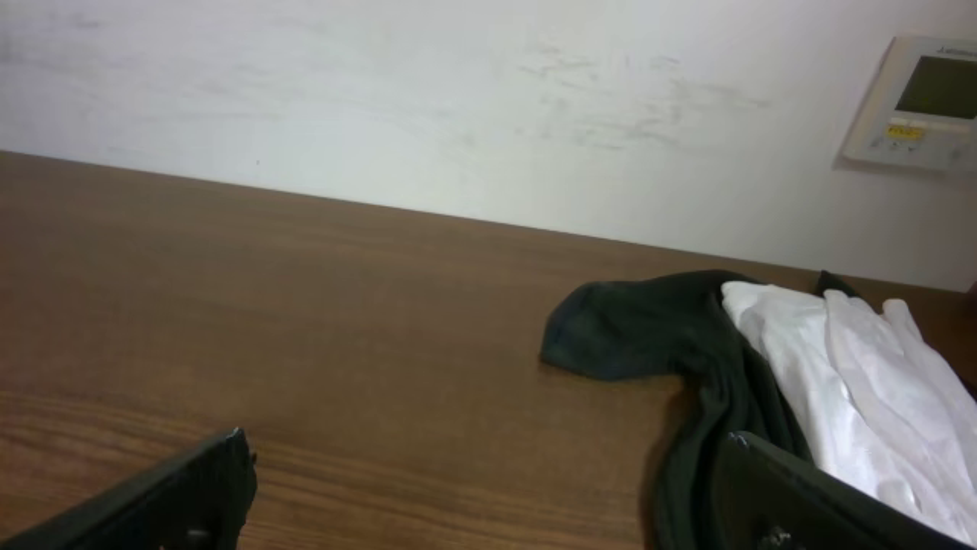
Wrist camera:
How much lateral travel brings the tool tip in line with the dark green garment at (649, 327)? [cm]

Roughly 14.1 centimeters right.

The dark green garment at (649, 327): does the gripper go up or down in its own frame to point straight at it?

It's down in the gripper's frame.

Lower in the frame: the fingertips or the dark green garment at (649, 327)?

In the frame, the fingertips appear lower than the dark green garment at (649, 327).

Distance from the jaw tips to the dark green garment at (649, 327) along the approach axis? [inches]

Something like 11.8 inches.

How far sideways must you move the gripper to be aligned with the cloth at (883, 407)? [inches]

Close to 10.2 inches right.

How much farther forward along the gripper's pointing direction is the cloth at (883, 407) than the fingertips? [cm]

The cloth at (883, 407): 18.5 centimeters.

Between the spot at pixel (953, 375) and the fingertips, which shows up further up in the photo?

In the photo, the spot at pixel (953, 375) appears further up.

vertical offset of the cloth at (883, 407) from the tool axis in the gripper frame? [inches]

Shift 5.5 inches down.

